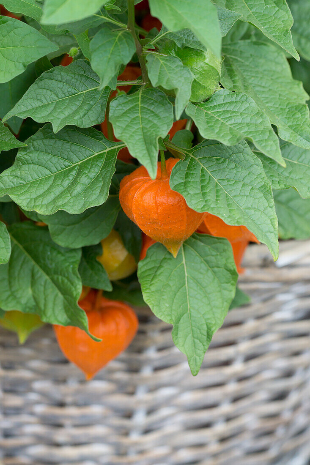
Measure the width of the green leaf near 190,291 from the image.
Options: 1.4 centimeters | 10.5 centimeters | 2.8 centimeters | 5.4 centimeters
5.4 centimeters

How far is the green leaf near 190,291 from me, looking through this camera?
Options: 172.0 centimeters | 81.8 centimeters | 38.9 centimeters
38.9 centimeters

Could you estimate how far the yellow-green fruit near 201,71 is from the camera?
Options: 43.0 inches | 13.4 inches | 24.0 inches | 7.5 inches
13.4 inches

